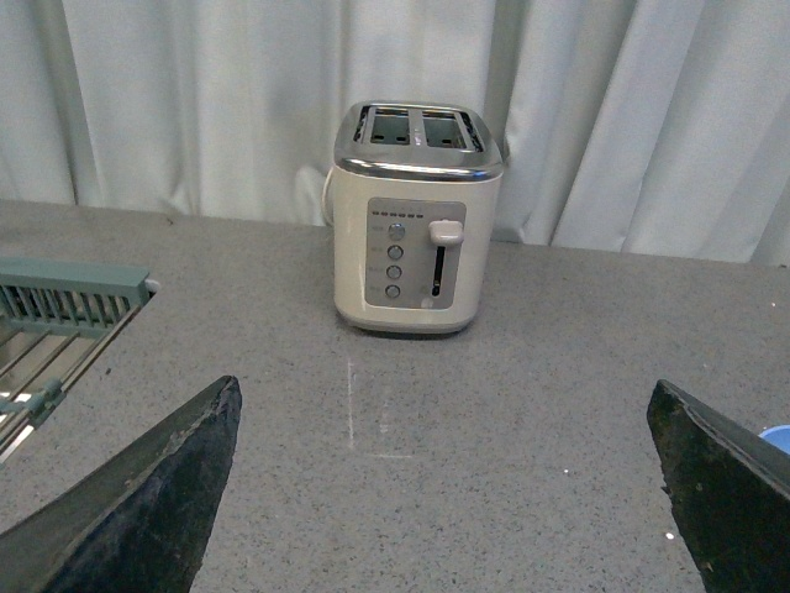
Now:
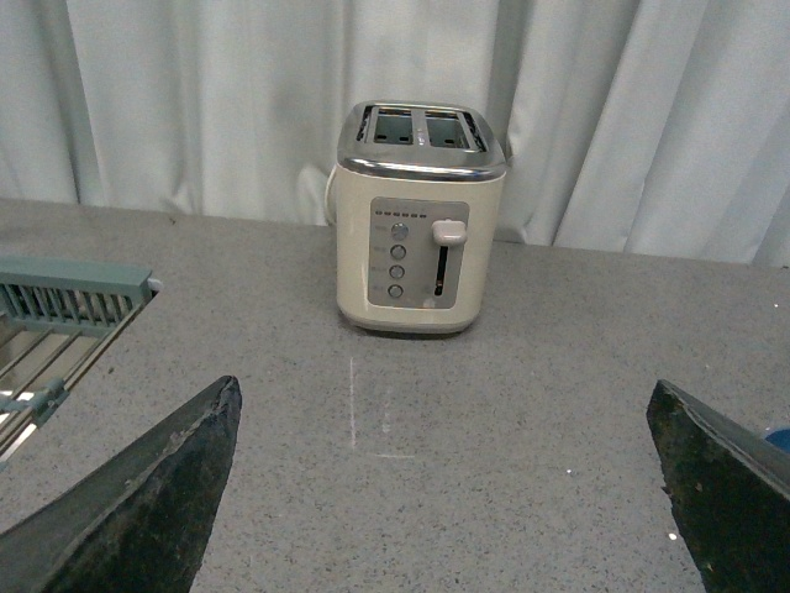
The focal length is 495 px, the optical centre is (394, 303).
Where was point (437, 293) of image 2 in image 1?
[434, 293]
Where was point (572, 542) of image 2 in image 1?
[569, 542]
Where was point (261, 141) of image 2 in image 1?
[258, 141]
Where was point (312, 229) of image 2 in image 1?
[310, 229]
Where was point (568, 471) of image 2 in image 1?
[565, 471]
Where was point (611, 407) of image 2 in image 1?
[609, 406]
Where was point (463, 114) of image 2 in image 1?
[460, 114]
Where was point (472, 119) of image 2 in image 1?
[469, 119]
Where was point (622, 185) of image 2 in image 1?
[620, 185]
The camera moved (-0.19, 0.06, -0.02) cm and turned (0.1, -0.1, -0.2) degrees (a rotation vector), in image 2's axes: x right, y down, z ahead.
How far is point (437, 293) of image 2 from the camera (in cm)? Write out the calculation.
Match in image 1: (434, 293)
Lens distortion: small
Corrected for the turn = (434, 293) rotated by (-0.1, 0.1, 0.2) degrees = (435, 294)
Shift in x = 435 - 437 = -2 px, too small to triangulate
Estimated depth: about 46.5 cm
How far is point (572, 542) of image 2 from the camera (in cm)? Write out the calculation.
Match in image 1: (569, 542)
Lens distortion: small
Corrected for the turn = (569, 542) rotated by (-0.1, 0.1, 0.2) degrees = (569, 544)
Shift in x = 569 - 572 = -3 px, too small to triangulate
Estimated depth: about 32.8 cm
